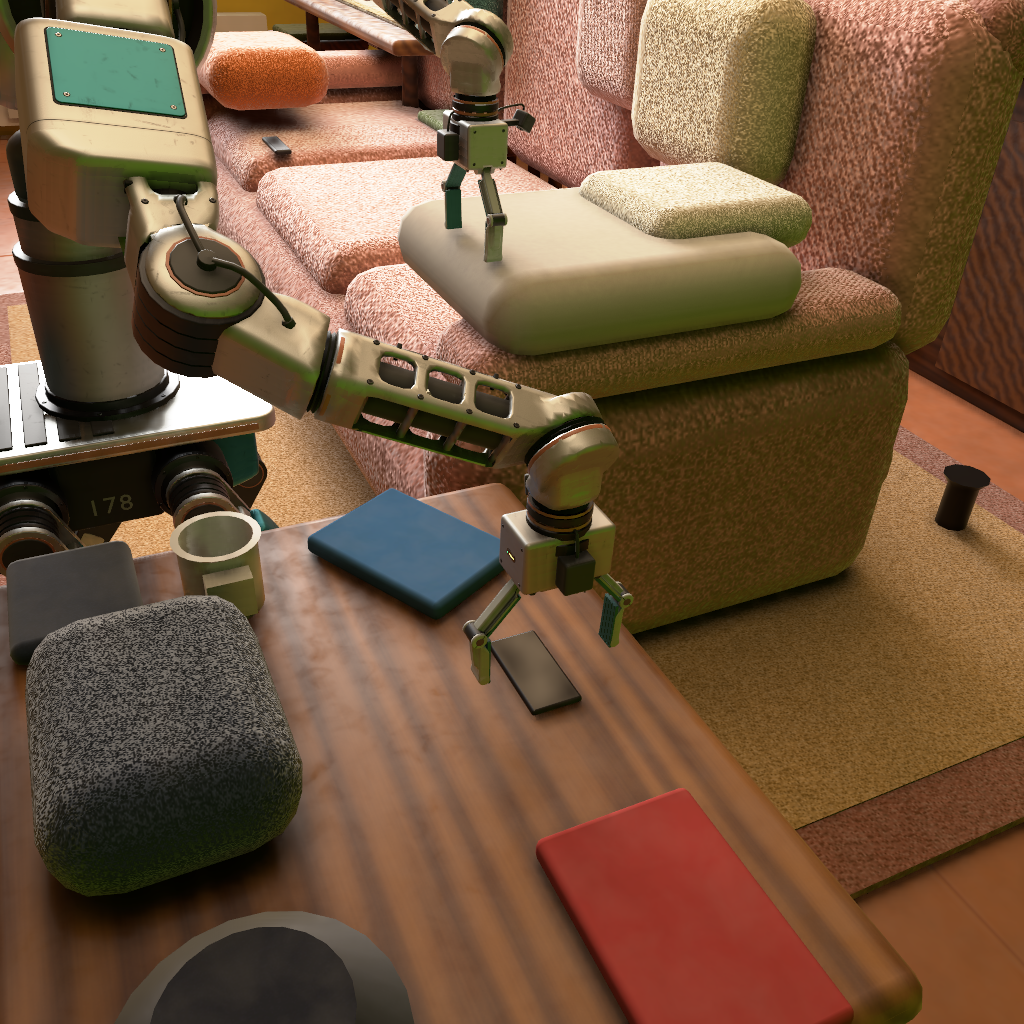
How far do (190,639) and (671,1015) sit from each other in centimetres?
52.7

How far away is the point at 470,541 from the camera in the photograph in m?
1.216

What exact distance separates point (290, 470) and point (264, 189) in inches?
35.09

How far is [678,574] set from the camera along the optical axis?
1715mm

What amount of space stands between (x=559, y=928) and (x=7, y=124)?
5.133 meters

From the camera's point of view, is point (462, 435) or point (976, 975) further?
point (976, 975)

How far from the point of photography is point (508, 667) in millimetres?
1052

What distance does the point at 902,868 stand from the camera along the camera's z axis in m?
1.408

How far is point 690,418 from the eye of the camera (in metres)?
1.546

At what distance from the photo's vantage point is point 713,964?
0.756m

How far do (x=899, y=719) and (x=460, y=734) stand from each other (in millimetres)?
996

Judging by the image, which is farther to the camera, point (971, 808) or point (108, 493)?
point (971, 808)

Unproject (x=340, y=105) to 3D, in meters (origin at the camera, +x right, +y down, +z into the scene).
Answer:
(-0.606, -1.438, 3.401)

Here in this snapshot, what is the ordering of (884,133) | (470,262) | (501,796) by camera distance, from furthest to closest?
(884,133)
(470,262)
(501,796)

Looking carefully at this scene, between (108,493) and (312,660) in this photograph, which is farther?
(108,493)

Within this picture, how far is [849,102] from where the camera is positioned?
1.657 m

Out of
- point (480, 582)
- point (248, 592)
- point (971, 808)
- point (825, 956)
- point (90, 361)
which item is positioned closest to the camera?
point (825, 956)

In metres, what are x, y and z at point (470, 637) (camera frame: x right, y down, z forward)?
(-0.041, 0.124, 0.951)

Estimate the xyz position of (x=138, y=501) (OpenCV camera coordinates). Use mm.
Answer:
(-537, -15, 1384)

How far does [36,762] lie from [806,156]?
1.606 m

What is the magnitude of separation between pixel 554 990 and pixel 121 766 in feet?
1.276

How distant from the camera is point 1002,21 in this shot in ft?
4.832

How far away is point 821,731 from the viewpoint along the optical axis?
162.4 centimetres
